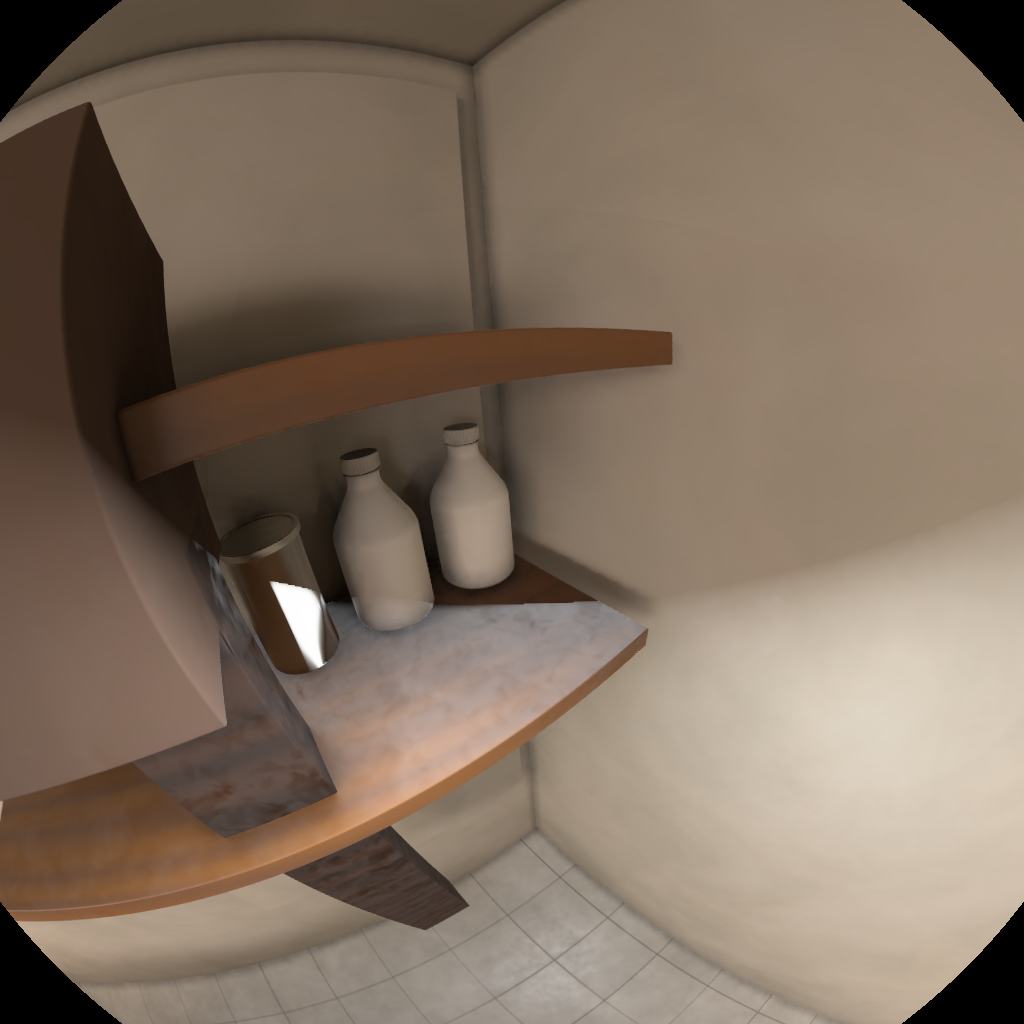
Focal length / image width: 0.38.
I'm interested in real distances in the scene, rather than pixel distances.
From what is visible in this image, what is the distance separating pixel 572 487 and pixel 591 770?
2.408 ft

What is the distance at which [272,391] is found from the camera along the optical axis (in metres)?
0.133

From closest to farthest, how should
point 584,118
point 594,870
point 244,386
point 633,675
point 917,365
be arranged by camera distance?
point 244,386 → point 917,365 → point 584,118 → point 633,675 → point 594,870

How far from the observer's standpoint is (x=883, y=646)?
9.90 inches

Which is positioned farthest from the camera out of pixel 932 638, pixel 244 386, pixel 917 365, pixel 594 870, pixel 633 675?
pixel 594 870

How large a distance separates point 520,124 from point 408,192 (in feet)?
0.667

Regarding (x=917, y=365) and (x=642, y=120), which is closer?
(x=917, y=365)

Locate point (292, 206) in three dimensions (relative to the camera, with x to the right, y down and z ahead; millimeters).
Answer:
(-273, -380, 320)

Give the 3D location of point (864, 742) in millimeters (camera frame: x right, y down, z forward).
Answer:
(428, 280, 270)

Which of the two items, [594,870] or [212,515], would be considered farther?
[594,870]

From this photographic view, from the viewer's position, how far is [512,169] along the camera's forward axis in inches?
16.57

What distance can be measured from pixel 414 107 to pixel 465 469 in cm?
57.9

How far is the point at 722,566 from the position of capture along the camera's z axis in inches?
15.93

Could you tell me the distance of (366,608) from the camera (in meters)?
0.445

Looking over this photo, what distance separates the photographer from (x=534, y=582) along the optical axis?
0.544 metres

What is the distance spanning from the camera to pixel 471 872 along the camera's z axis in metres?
1.212

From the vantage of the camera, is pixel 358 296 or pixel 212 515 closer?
pixel 212 515

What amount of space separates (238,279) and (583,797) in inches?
53.48

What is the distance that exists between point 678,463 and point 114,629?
0.479 metres

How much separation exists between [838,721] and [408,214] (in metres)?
0.867

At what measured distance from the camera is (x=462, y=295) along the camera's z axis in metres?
0.514

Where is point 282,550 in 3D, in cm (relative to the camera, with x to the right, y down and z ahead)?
(-23.6, 4.0, 34.9)

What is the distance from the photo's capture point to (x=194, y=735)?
104mm
